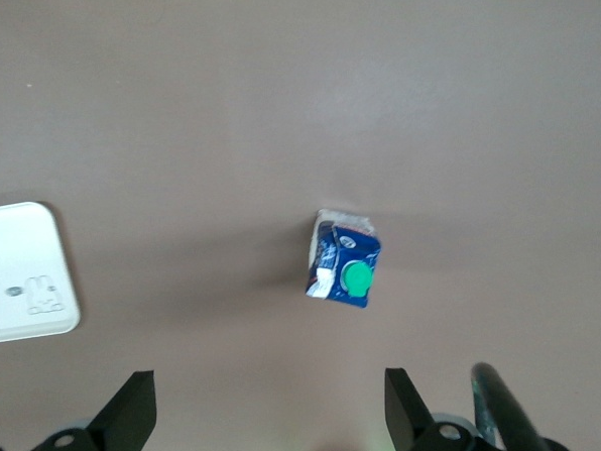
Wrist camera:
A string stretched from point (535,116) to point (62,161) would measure 71 centimetres.
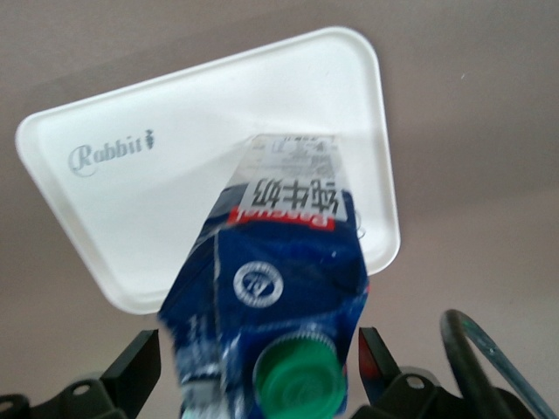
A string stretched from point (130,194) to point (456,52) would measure 29 centimetres.
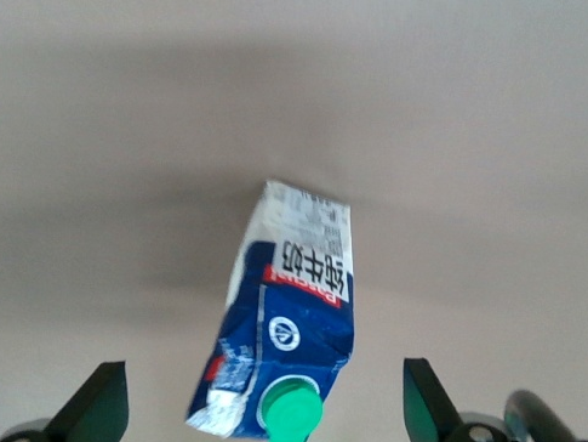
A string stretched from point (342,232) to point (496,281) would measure 17 centimetres.
